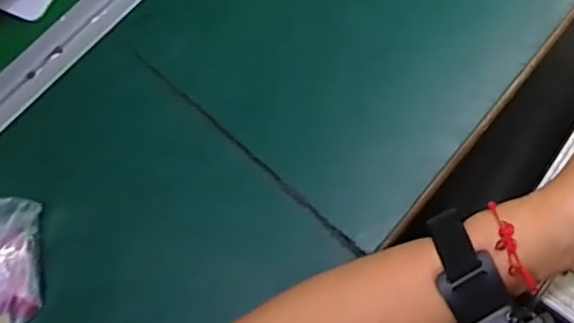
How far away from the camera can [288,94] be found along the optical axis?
18.66 inches

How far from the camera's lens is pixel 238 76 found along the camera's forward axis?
1.582 feet

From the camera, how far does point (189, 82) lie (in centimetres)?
48.8

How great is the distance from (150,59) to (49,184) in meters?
0.116

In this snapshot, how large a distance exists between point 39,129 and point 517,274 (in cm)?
38.3

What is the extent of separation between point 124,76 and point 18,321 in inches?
7.14

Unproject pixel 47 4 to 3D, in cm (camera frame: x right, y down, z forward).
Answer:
(-19.4, -13.6, 54.5)

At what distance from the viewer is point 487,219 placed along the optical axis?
0.350 meters

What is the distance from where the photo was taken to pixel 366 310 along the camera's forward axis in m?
0.349

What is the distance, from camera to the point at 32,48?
0.538 meters

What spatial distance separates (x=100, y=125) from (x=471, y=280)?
308 mm

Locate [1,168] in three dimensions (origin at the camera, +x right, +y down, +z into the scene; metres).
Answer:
(-0.207, 0.000, 0.519)

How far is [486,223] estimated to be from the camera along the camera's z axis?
34.8 cm

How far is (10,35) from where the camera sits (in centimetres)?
54.9

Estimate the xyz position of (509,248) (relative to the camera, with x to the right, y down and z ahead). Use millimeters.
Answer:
(130, 52, 333)

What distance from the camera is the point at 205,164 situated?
1.520 feet
